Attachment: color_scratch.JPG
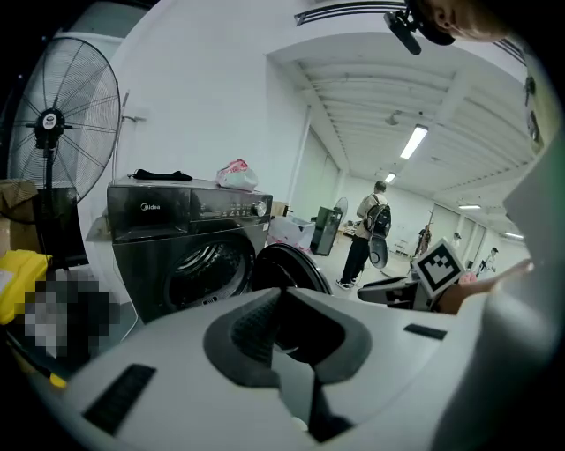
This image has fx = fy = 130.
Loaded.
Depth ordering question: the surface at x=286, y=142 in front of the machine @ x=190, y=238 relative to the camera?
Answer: Nope.
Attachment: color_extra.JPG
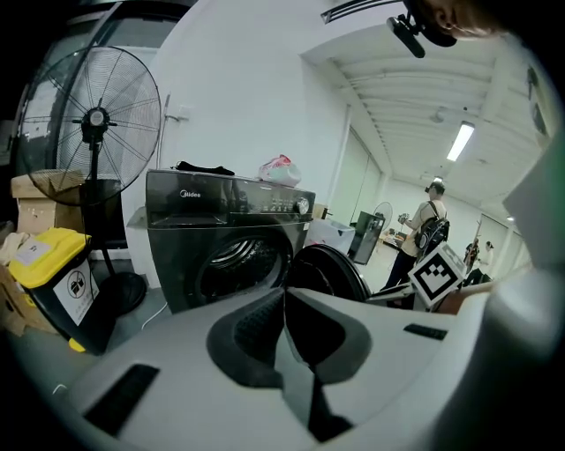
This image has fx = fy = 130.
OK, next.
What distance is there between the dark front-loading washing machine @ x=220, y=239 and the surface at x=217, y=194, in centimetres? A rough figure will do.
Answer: 13 cm.
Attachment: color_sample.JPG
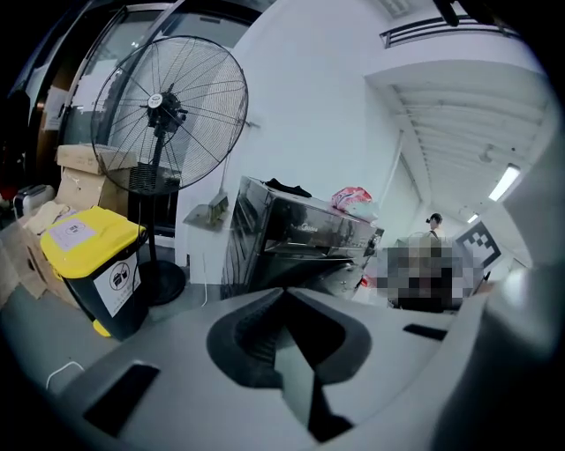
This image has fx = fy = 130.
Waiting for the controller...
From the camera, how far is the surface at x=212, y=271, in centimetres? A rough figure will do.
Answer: 87 cm.
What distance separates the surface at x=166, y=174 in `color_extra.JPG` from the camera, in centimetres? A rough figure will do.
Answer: 23 cm.
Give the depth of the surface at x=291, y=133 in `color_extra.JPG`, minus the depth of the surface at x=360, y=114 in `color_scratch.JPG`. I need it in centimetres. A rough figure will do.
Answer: -56 cm.
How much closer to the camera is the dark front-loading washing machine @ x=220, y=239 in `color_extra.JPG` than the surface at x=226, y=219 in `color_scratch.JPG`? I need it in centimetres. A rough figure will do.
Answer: 7 cm.
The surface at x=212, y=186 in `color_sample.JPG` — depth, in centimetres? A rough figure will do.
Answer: 81 cm.
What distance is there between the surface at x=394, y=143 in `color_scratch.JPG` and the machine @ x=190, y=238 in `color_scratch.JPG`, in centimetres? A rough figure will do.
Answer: 363 cm.
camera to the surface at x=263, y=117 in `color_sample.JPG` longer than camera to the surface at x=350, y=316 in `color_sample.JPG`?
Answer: Yep.
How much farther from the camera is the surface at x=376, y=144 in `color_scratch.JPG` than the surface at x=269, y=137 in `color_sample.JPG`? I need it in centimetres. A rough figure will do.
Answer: 164 cm.
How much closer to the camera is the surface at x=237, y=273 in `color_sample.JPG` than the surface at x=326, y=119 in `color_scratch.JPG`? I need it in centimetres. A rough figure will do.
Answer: 181 cm.
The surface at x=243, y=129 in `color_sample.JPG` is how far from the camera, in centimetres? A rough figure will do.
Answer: 76 cm.
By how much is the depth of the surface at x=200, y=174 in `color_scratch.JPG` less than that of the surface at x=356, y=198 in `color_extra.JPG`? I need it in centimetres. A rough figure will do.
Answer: 201 cm.
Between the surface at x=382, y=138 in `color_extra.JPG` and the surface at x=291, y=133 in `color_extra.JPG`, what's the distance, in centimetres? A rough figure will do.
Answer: 287 cm.
